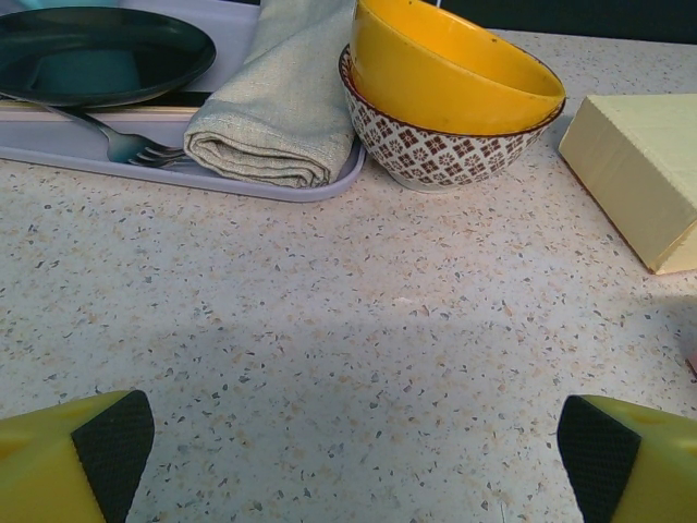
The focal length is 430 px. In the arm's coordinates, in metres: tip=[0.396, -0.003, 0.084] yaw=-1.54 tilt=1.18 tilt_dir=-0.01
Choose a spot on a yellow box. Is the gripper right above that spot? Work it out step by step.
Yellow box: pixel (630, 146)
Where the gripper would land: (334, 492)
Offset right in the picture ≈ 0.151 m
Offset up in the picture ≈ 0.161 m
Picture right, in the arm's axes = (cos(yaw), sin(yaw)) = (cos(-1.54), sin(-1.54)) = (0.031, -1.000)
Picture up, in the arm's axes = (-sin(yaw), cos(yaw)) = (1.000, 0.031)
Move = offset right × picture right + offset up × picture up = 0.151 × (0.031, -1.000) + 0.161 × (1.000, 0.031) = (0.166, -0.146) m
Target = tip + move = (0.396, -0.003) + (0.166, -0.146) = (0.562, -0.149) m
Distance to move = √(0.166² + (-0.146)²) = 0.221 m
Lined up (within 0.02 m)? 0.221 ≥ 0.02, so no
